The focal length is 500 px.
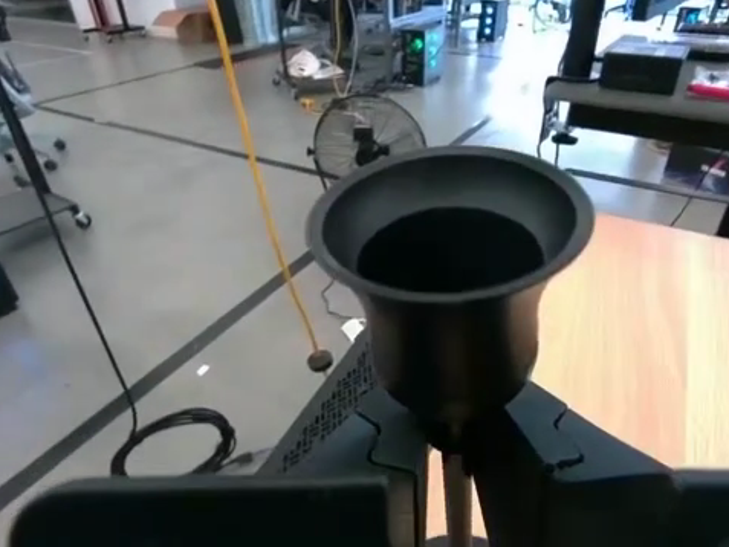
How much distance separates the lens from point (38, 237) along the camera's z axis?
246.3 centimetres

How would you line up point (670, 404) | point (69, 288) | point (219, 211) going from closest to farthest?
point (670, 404), point (69, 288), point (219, 211)

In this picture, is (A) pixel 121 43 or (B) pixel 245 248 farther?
(A) pixel 121 43

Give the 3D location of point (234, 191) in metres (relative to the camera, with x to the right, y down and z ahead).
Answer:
(-0.726, -0.458, 2.830)

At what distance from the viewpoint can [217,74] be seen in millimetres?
5052

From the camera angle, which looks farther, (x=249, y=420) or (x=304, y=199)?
(x=304, y=199)

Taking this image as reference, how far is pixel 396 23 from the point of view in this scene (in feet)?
14.182

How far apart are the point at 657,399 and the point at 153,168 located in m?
3.308

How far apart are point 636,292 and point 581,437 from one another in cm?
29.1

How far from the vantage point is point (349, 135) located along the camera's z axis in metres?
2.352

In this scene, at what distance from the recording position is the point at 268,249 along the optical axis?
2.309 metres

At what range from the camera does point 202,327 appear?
1.868 m

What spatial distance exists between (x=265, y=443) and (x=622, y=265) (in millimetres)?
1283

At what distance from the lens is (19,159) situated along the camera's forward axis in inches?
118.58

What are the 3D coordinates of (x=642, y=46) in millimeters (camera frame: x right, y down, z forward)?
(428, -349, 735)

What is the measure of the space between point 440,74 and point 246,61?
210.5 centimetres

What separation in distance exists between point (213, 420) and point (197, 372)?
1.595ft

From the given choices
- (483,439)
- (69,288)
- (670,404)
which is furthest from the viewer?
(69,288)

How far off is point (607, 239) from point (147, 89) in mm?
5051

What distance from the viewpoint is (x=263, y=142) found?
11.220ft

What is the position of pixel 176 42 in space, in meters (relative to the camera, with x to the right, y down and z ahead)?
(-2.242, -2.769, 6.046)

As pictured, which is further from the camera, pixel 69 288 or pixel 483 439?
pixel 69 288

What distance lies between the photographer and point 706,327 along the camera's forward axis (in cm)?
28.3
